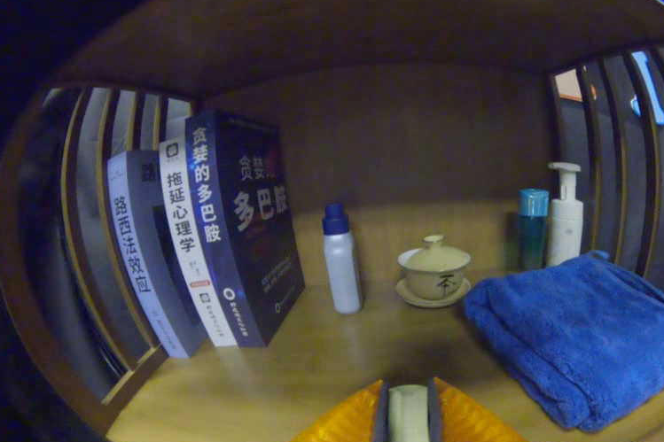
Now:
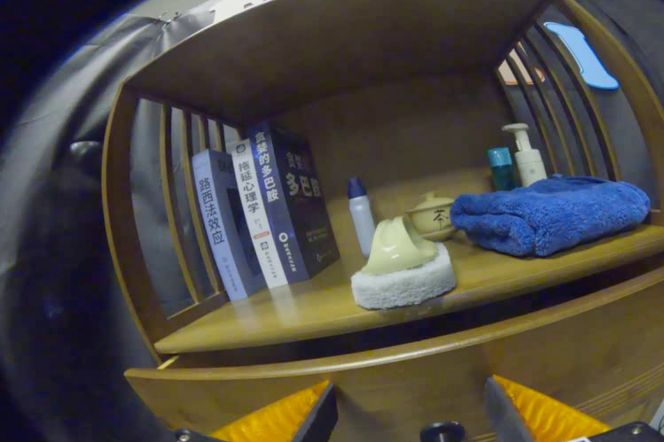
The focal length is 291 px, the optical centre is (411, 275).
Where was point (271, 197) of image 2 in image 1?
[211, 235]
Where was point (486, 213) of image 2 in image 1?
[530, 342]
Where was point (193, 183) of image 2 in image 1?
[106, 199]
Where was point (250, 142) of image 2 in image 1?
[185, 142]
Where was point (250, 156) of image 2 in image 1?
[183, 165]
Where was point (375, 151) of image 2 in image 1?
[368, 154]
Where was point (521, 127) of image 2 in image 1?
[572, 170]
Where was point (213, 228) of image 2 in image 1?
[135, 270]
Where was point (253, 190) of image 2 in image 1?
[187, 219]
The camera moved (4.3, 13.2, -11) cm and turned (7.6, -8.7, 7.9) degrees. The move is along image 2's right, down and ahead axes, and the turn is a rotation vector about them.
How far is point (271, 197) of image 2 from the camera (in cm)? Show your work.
Same point in image 1: (211, 235)
Lens distortion: too large to triangulate
Estimated depth ≈ 34.9 cm
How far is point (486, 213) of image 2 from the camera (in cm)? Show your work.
Same point in image 1: (530, 342)
Lens distortion: too large to triangulate
Estimated depth ≈ 27.1 cm
